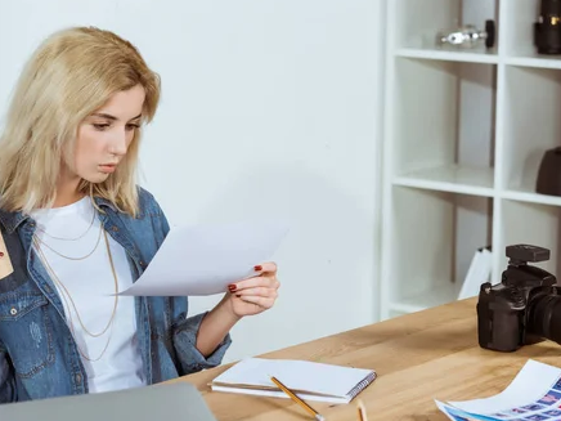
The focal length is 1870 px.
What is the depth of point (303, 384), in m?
3.350
